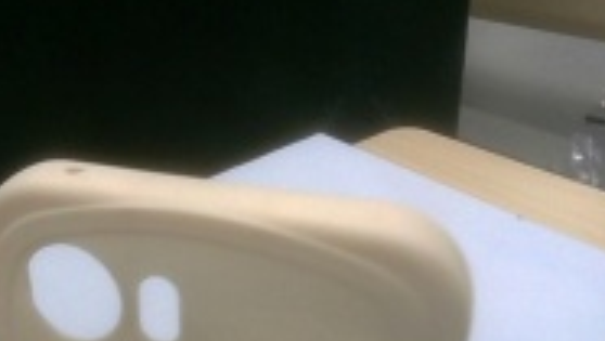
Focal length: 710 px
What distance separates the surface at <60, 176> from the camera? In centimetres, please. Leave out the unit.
10.4
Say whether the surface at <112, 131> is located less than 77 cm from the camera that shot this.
No.
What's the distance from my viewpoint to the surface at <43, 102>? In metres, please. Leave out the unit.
1.042
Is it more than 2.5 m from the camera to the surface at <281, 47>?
No.
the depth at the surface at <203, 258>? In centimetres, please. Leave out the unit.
10.1
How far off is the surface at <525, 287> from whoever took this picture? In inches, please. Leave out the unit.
16.3
